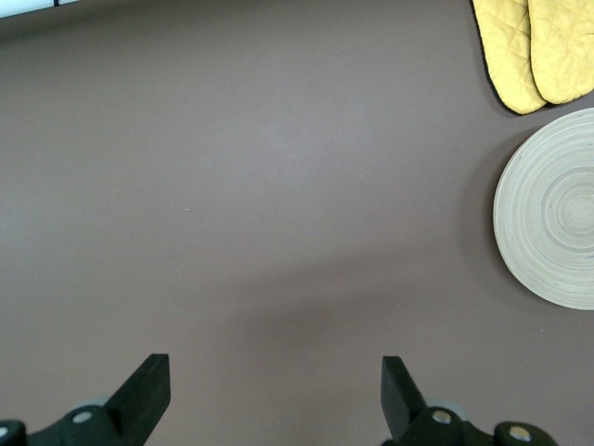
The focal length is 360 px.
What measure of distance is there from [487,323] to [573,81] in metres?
0.383

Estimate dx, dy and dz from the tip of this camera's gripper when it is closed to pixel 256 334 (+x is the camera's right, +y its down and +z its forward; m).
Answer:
(-0.060, 0.113, 0.421)

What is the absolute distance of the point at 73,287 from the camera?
58.6 cm

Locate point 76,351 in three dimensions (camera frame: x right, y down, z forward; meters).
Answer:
(-0.374, 0.209, 0.597)

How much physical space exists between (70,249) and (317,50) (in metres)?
0.504

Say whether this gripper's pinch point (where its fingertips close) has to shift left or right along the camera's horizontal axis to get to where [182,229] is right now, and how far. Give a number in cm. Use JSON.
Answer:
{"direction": "left", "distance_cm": 17.7}

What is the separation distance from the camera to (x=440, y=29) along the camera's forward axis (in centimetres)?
53.4

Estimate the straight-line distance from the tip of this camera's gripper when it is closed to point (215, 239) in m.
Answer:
0.428

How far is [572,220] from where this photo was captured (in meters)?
0.546

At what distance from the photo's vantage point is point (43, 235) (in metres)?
0.579

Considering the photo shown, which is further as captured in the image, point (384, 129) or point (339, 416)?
point (339, 416)

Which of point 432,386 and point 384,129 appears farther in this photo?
point 432,386

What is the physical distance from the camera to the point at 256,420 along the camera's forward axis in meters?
0.600

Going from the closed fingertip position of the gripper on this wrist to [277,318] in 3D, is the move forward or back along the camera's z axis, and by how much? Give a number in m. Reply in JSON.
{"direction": "forward", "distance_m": 0.417}

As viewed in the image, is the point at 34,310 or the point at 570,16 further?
the point at 34,310

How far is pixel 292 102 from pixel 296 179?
0.117 m

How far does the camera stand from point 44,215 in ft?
1.889

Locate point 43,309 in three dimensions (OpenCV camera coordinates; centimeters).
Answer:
(-42.6, 13.7, 59.1)

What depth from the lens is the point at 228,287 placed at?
57.9cm

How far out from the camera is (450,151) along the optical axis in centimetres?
55.1

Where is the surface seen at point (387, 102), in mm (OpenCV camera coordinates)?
(133, -189, 546)

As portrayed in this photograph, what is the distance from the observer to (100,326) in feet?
1.941

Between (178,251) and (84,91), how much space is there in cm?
28.7

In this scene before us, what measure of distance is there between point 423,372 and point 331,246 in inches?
10.12

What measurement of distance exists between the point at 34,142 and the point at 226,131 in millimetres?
308
